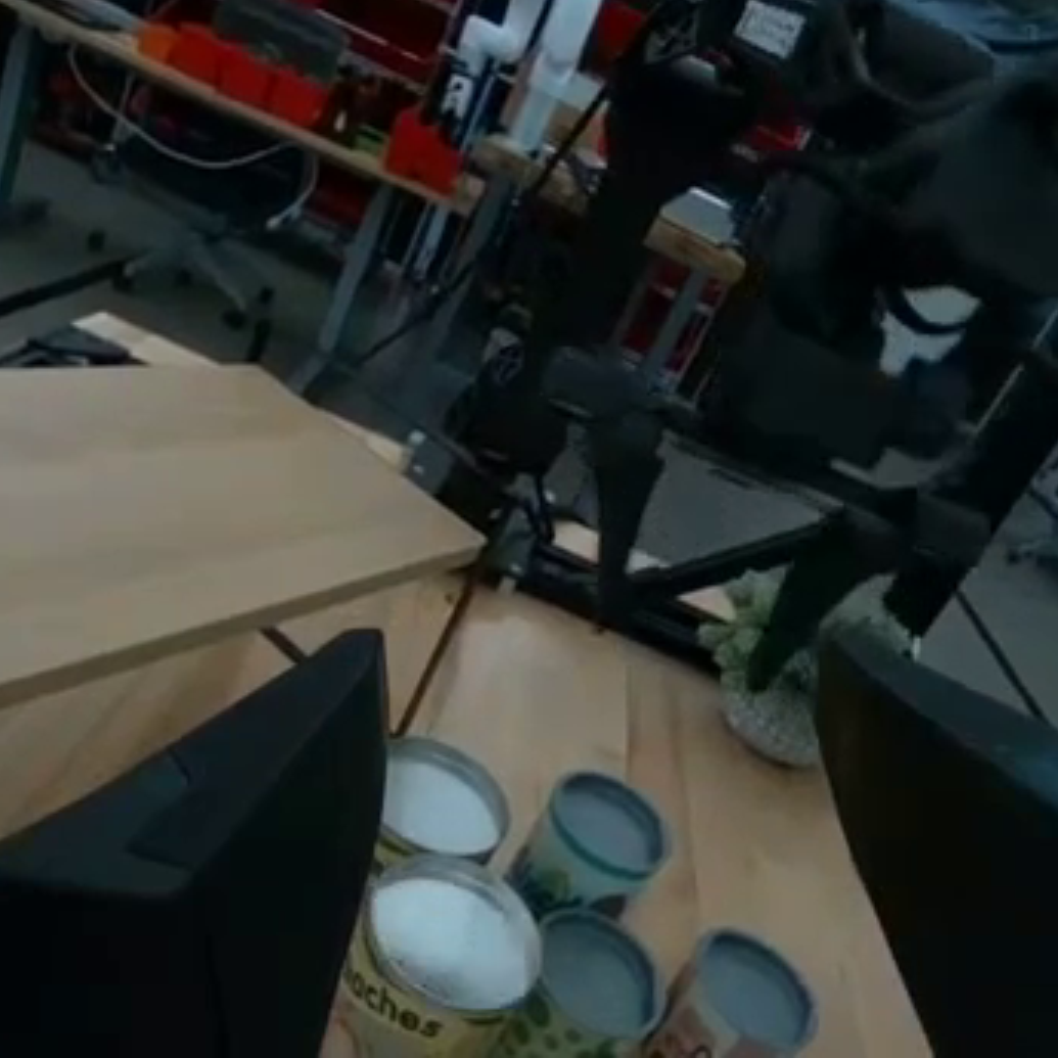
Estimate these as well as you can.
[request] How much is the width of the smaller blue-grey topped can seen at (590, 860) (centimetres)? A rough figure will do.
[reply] 6
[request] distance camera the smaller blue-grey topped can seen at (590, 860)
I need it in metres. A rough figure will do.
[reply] 0.45
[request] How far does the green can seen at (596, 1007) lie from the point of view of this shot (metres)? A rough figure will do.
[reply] 0.42
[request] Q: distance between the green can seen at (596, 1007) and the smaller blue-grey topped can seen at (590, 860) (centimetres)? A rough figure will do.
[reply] 6
